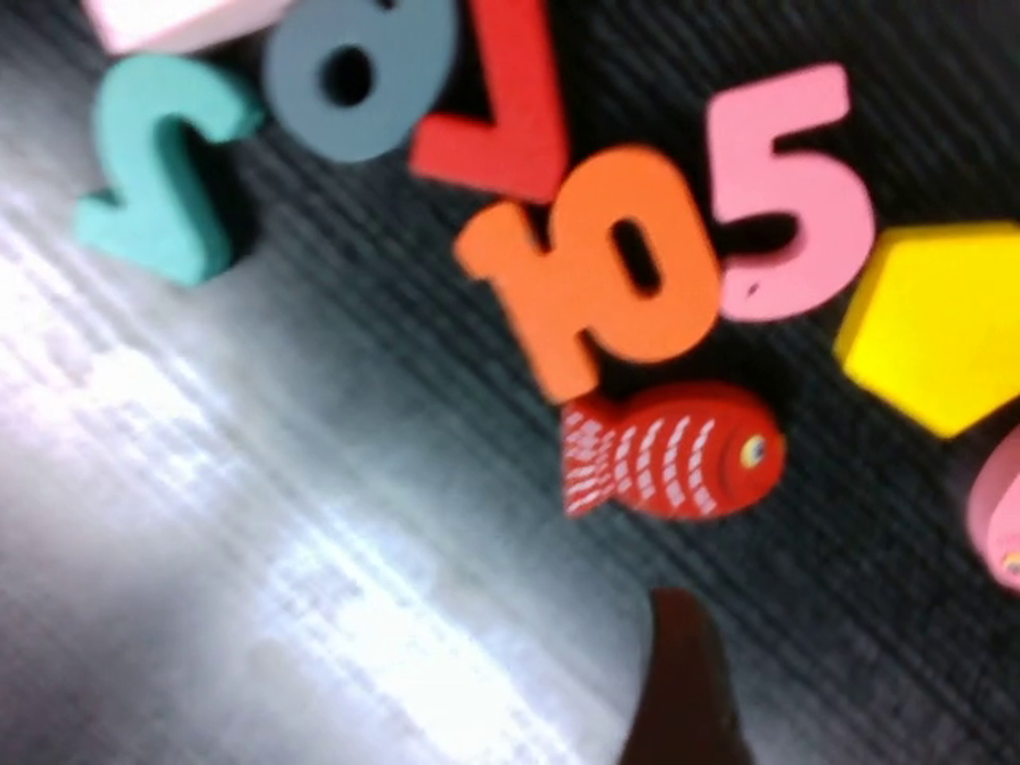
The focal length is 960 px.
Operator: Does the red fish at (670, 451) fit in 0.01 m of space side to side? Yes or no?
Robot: no
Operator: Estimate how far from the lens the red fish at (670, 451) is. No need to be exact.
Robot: 0.17 m
